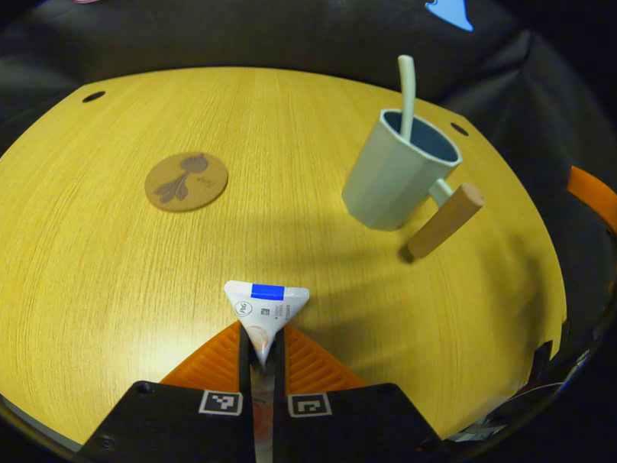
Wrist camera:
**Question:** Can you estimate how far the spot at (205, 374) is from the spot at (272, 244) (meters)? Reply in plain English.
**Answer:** As the crow flies, the spot at (272, 244) to the spot at (205, 374) is 0.131 meters.

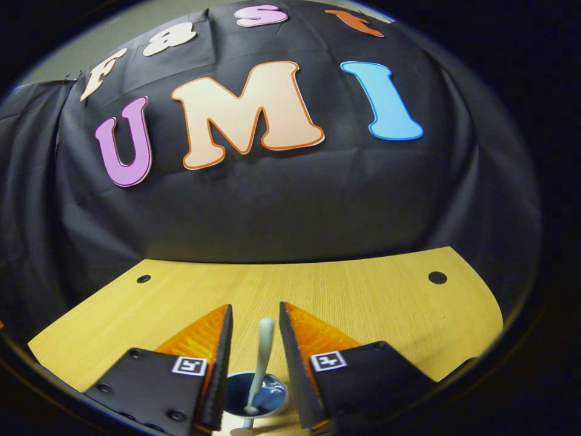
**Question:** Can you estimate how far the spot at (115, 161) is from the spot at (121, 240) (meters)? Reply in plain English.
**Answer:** As the crow flies, the spot at (121, 240) to the spot at (115, 161) is 0.315 meters.

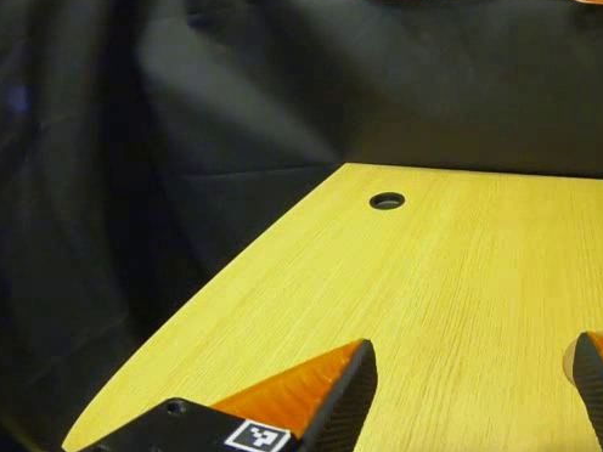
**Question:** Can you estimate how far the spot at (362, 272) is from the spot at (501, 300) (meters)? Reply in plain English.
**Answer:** As the crow flies, the spot at (501, 300) to the spot at (362, 272) is 0.154 meters.

